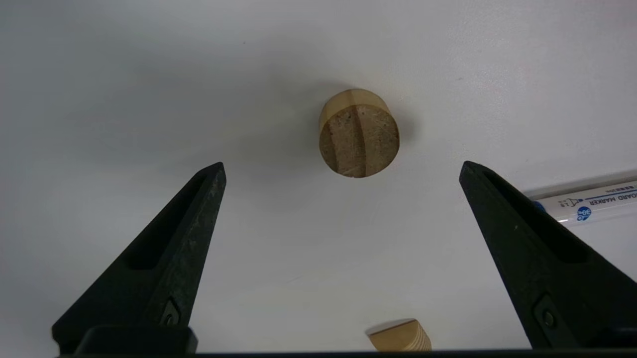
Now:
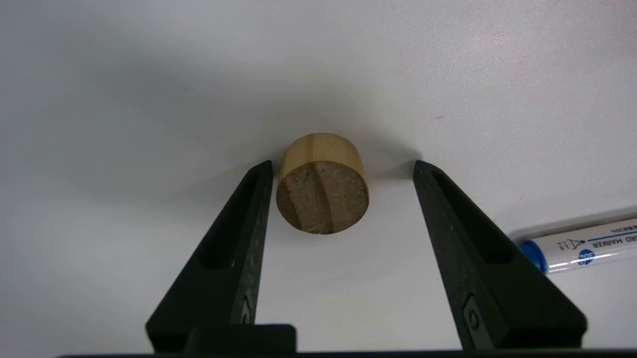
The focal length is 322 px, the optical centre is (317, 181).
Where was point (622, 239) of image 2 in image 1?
[615, 198]
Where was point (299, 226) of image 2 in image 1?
[336, 169]
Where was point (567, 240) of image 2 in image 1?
[567, 199]
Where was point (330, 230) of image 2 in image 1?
[363, 174]
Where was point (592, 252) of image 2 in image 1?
[589, 209]
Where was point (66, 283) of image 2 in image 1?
[107, 233]
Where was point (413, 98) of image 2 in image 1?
[438, 60]
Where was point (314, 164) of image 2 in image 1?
[356, 107]
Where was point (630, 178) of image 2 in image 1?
[623, 144]
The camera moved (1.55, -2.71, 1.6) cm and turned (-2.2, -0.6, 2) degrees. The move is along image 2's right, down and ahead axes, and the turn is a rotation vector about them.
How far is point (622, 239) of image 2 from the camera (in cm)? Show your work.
In image 1: (615, 198)
Lens distortion: small
With the camera's turn undone = (615, 198) rotated by (2.2, 0.6, -2) degrees = (621, 175)
Parallax in y = 175 - 239 = -64 px
Pixels from centre = 175 - 181 = -6 px
Depth = (focal length × move down - pixels from centre × move ahead) / parallax = (322 × (-2.71) - (-6) × 1.6) / (-64) = (-872.62 - (-9.6)) / (-64) = -863.02 / (-64) = 13.5 cm
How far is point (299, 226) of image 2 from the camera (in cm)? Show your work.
In image 1: (336, 169)
Lens distortion: small
With the camera's turn undone = (336, 169) rotated by (2.2, 0.6, -2) degrees = (339, 156)
Parallax in y = 156 - 226 = -70 px
Pixels from centre = 156 - 181 = -25 px
Depth = (focal length × move down - pixels from centre × move ahead) / parallax = (322 × (-2.71) - (-25) × 1.6) / (-70) = (-872.62 - (-40)) / (-70) = -832.62 / (-70) = 11.9 cm
